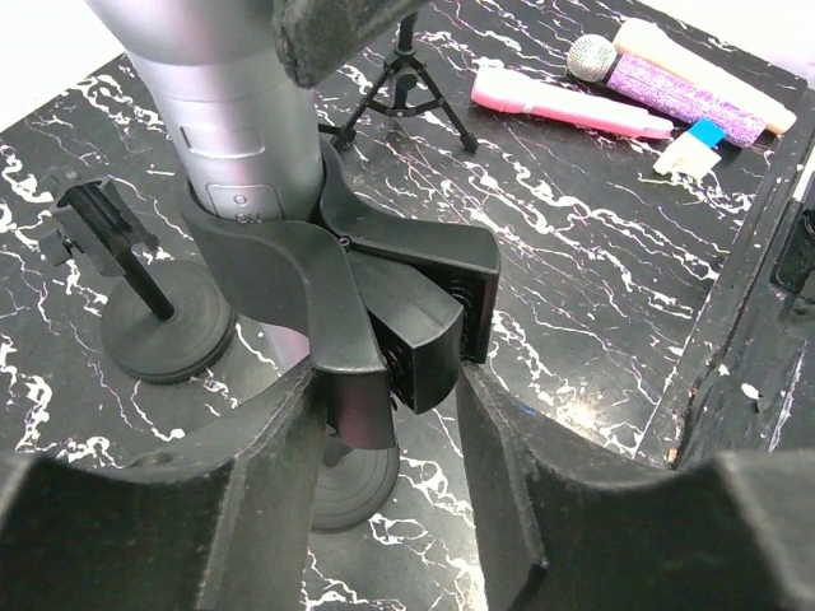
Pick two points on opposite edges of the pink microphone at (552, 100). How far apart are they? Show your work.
Real size ≈ 23.5 cm
Opposite edges: (474, 84), (671, 124)
Apparent size = √((671 - 474)² + (124 - 84)²) = 201 px
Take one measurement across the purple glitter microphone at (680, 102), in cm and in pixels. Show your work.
Real size ≈ 23.9 cm
Opposite edges: (571, 47), (754, 139)
Apparent size = √((754 - 571)² + (139 - 47)²) = 205 px
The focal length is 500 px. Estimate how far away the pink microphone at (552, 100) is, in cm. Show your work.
Depth = focal length × real size / apparent size = 500 × 23.5 / 201 = 58.5 cm
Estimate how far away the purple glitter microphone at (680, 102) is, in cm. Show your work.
Depth = focal length × real size / apparent size = 500 × 23.9 / 205 = 58.3 cm
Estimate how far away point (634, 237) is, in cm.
52.9
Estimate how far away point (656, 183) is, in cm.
56.4
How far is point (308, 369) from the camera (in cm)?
13.1
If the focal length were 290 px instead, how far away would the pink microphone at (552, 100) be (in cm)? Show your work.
Depth = focal length × real size / apparent size = 290 × 23.5 / 201 = 33.9 cm
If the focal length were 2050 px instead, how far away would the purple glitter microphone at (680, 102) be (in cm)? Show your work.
Depth = focal length × real size / apparent size = 2050 × 23.9 / 205 = 239.0 cm
